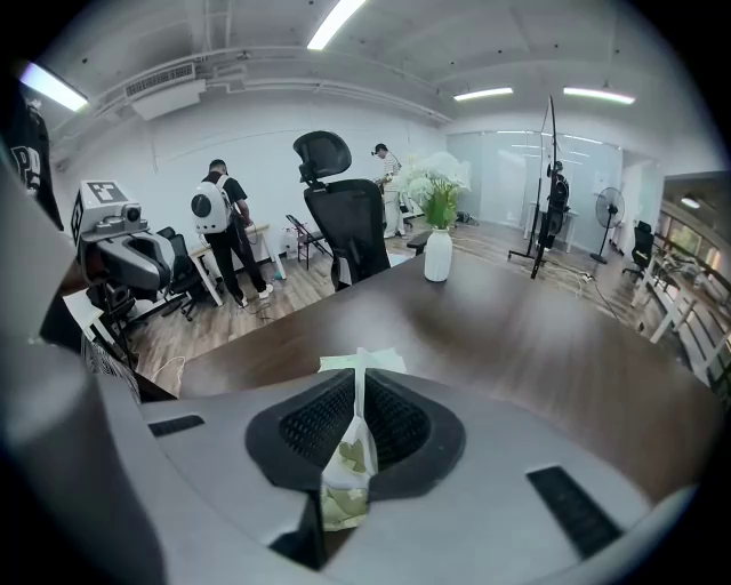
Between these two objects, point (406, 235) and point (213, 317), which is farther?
point (406, 235)

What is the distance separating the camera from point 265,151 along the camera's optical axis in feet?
7.01

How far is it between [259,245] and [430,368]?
318.9 cm

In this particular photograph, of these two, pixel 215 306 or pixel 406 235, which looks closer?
pixel 215 306

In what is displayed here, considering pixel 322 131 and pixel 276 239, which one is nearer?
pixel 322 131

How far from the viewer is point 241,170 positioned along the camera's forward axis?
208.2 cm

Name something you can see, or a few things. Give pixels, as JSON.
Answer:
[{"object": "green pack", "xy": [344, 481]}]

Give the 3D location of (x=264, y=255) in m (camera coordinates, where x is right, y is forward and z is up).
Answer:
(-1.732, 2.789, 0.546)

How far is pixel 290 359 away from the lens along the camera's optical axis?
0.26 metres

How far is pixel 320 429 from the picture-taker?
0.07 metres

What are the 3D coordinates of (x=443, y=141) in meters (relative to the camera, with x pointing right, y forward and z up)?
(2.297, 3.713, 4.084)

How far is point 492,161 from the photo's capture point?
297.6cm

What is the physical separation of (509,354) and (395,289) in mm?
263

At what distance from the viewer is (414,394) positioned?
0.218ft

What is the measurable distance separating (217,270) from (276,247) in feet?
3.49

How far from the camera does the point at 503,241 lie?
2.65m

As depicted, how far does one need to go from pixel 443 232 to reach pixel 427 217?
51 mm

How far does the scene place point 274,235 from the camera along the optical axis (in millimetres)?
2734
